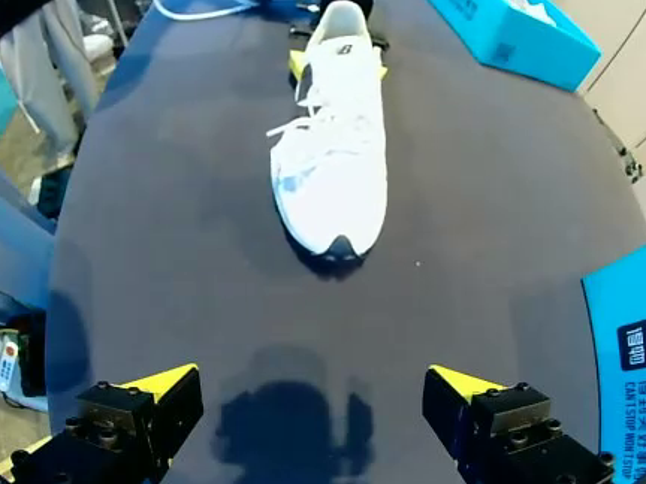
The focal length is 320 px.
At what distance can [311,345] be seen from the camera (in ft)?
0.850

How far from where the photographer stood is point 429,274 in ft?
0.963

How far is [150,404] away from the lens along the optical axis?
72 mm

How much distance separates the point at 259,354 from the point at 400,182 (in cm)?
22.6

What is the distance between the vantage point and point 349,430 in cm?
23.2

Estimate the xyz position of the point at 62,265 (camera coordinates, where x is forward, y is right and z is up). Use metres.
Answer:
(0.260, -0.289, -0.022)

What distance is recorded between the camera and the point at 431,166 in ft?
1.134

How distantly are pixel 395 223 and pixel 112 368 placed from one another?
31.3 centimetres

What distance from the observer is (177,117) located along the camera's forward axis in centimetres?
34.7

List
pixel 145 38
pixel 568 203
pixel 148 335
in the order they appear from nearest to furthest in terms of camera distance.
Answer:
pixel 148 335 → pixel 568 203 → pixel 145 38

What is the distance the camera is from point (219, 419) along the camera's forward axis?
22.6 centimetres

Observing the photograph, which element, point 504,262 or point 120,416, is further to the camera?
point 504,262

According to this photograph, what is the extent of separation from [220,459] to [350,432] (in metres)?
0.116

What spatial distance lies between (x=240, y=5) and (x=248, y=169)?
436 millimetres

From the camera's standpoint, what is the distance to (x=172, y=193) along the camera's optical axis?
30.4 centimetres

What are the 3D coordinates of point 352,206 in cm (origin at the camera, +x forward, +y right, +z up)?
(24.1, 2.3, 2.7)

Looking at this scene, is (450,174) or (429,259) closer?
(429,259)

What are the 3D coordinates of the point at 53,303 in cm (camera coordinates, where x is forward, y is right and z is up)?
(24.3, -29.2, -6.3)

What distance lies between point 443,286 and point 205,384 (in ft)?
0.783

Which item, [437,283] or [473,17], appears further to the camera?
[473,17]

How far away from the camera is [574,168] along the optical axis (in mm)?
389

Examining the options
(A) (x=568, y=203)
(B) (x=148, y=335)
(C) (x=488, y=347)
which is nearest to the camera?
(B) (x=148, y=335)

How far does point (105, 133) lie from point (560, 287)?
2.020 feet
